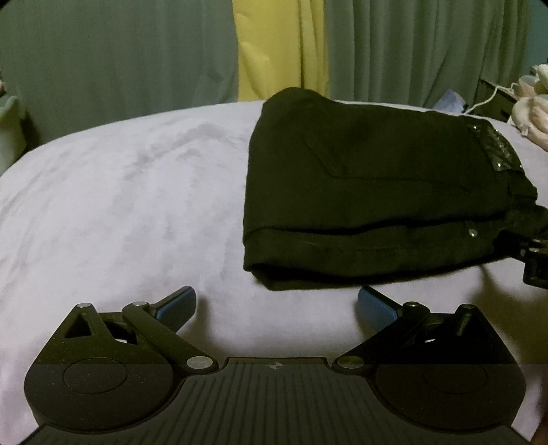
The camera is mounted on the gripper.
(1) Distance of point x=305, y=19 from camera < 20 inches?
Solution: nope
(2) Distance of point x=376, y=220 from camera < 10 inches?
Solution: yep
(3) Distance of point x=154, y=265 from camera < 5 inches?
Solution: nope
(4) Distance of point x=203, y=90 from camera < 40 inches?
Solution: yep
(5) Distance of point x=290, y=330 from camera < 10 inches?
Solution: yep
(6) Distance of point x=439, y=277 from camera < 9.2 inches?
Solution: yep
